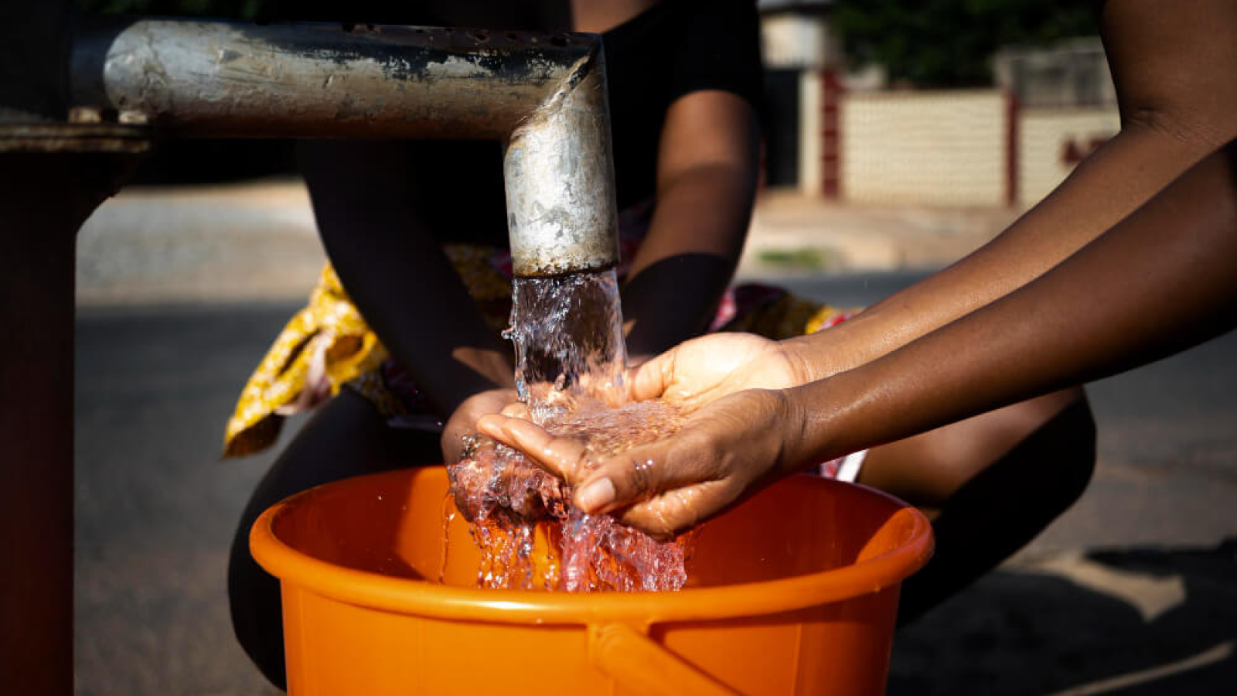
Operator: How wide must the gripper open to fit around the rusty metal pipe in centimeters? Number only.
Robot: 5.8
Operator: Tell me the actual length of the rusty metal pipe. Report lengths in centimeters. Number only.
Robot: 28.9
